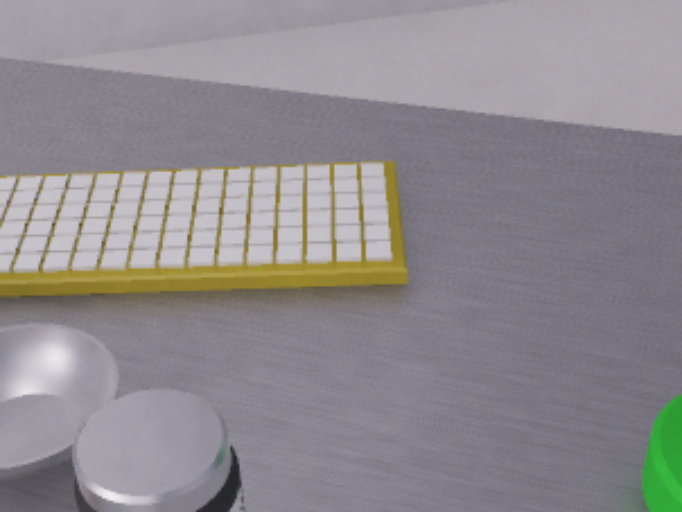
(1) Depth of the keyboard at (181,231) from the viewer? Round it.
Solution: Around 28 inches.
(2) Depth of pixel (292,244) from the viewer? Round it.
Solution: Around 28 inches.
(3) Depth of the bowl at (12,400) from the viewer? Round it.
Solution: Around 24 inches.
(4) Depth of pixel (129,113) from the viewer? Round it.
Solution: Around 35 inches.
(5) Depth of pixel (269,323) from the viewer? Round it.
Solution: Around 26 inches.
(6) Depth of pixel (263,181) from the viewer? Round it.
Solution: Around 30 inches.
